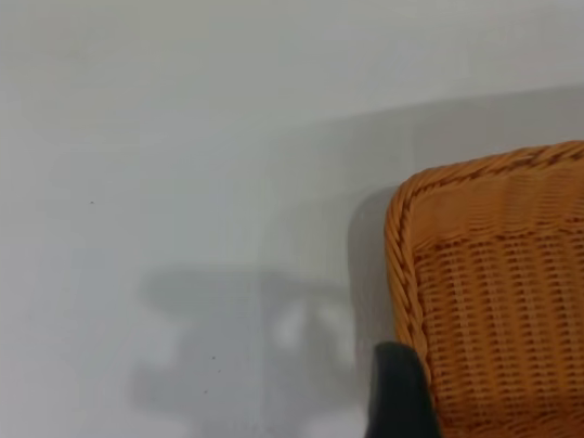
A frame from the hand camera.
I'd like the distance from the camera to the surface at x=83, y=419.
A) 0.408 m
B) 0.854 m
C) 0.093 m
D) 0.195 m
A) 0.408 m
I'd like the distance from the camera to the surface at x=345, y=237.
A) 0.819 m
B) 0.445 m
B) 0.445 m
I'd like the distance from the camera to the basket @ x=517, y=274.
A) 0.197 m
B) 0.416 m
B) 0.416 m
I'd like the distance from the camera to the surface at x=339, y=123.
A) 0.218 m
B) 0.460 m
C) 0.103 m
B) 0.460 m
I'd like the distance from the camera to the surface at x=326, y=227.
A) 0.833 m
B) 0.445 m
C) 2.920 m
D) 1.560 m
B) 0.445 m
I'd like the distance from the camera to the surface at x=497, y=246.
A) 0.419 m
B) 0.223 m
A) 0.419 m
